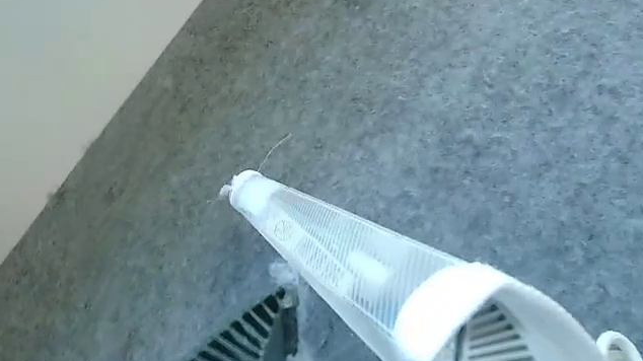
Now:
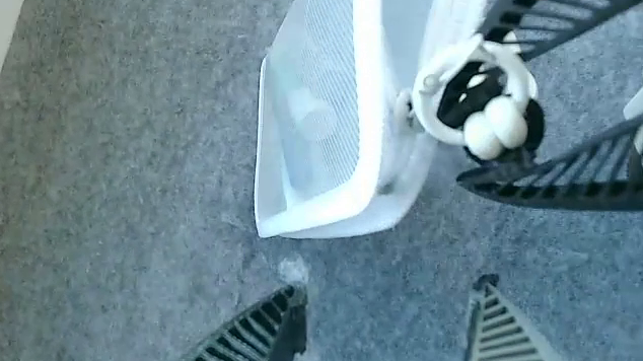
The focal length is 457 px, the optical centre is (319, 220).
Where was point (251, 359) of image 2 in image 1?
on the gripper
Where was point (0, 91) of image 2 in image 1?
[153, 74]
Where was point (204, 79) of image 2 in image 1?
[352, 124]
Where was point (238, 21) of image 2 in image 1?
[402, 82]
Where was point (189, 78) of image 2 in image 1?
[338, 118]
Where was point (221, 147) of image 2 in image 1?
[350, 191]
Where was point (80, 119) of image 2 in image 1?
[222, 122]
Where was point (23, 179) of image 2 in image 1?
[150, 159]
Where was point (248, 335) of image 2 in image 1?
on the gripper
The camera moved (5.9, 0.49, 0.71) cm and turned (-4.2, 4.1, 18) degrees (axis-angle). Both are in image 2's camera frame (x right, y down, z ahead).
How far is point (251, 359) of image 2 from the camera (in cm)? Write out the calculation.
In image 1: it moves with the camera, so can't triangulate
Estimated depth ≈ 9.8 cm
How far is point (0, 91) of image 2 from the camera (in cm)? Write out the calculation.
In image 1: (153, 74)
Lens distortion: small
Corrected for the turn = (153, 74) rotated by (4.2, -4.1, -18) degrees = (66, 99)
Disparity in x = 66 - 0 = 66 px
Pixels from centre = 66 - 319 = -253 px
Depth = (focal length * move right - pixels from centre * move ahead) / disparity = (457 * 5.9 - (-253) * 0.71) / 66 = (2696.3 - (-179.63)) / 66 = 2875.93 / 66 = 43.6 cm
